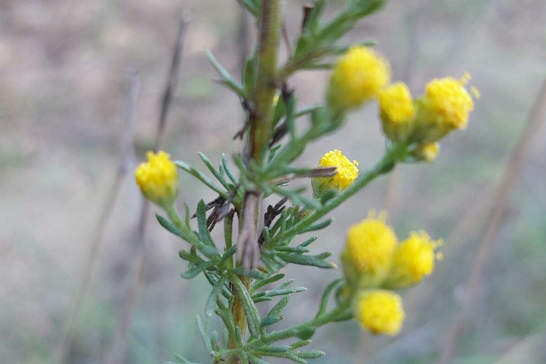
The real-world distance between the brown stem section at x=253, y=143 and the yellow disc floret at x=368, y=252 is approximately 18 mm.
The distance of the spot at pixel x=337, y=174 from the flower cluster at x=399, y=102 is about 13 mm.
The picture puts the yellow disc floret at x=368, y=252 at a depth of 90 mm.
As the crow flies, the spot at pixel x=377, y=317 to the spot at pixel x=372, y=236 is 9 mm.
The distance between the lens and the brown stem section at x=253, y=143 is 83 mm.
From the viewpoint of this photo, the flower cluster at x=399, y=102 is 87 mm away.
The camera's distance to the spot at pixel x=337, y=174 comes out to 95 mm.
